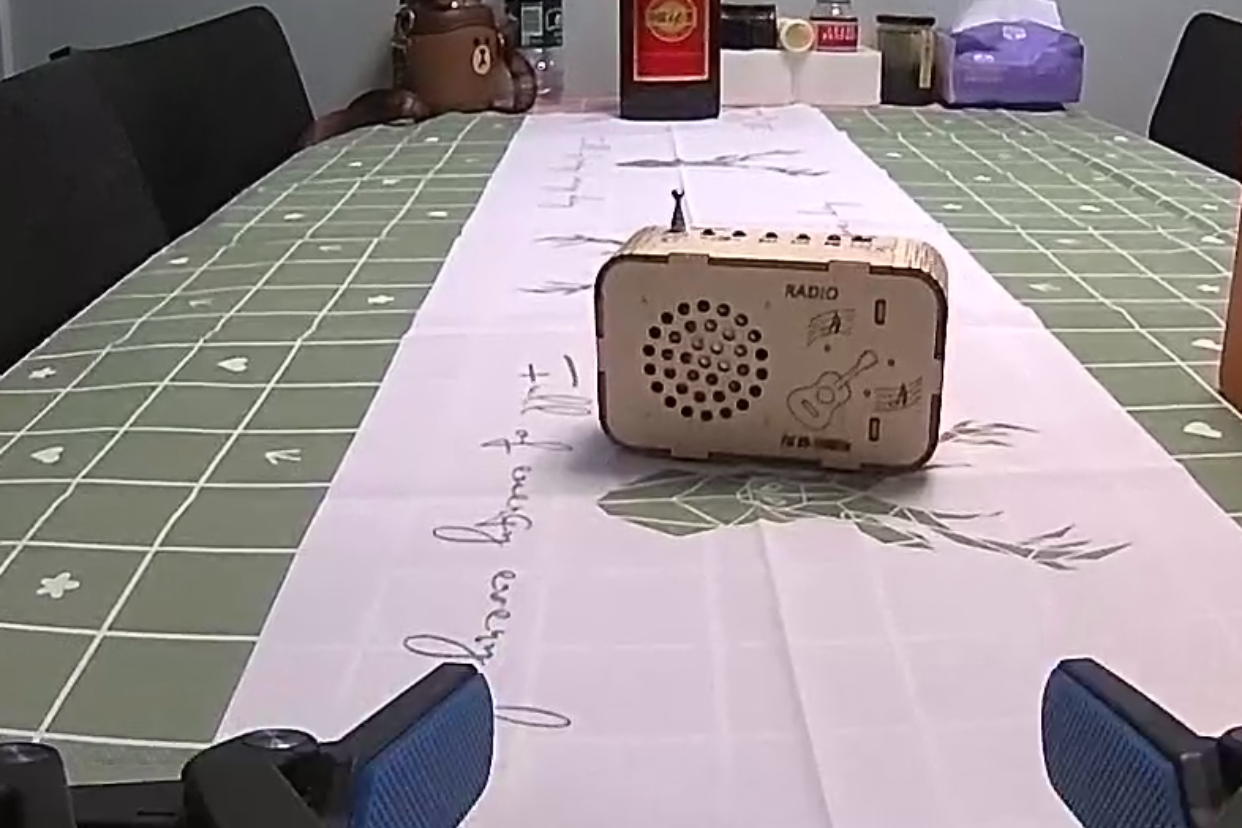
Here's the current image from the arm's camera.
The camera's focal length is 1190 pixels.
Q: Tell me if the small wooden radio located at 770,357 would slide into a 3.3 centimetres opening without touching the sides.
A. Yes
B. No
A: B. No
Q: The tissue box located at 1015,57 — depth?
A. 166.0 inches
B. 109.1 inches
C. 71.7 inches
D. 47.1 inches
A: D. 47.1 inches
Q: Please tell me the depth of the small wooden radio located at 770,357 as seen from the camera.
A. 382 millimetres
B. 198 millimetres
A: A. 382 millimetres
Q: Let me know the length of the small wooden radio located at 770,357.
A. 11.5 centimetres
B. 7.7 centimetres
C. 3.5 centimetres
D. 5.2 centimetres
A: A. 11.5 centimetres
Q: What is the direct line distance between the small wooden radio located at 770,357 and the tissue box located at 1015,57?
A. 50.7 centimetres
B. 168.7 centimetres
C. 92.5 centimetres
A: C. 92.5 centimetres
